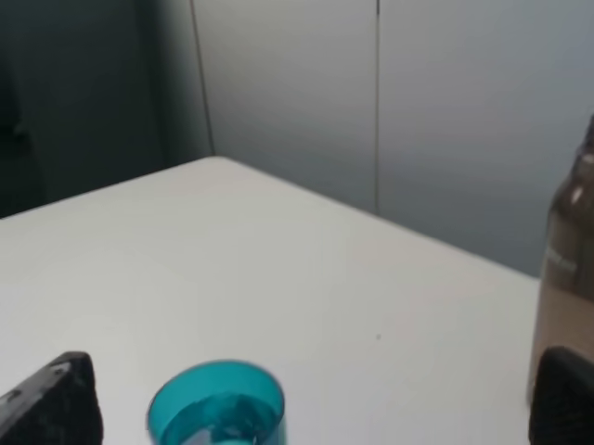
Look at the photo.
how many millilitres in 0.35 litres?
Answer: 350 ml
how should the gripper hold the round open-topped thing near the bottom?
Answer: gently, by its sides, kept upright
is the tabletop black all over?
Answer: No, the tabletop is white.
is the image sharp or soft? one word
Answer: soft
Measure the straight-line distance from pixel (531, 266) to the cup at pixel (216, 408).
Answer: 468mm
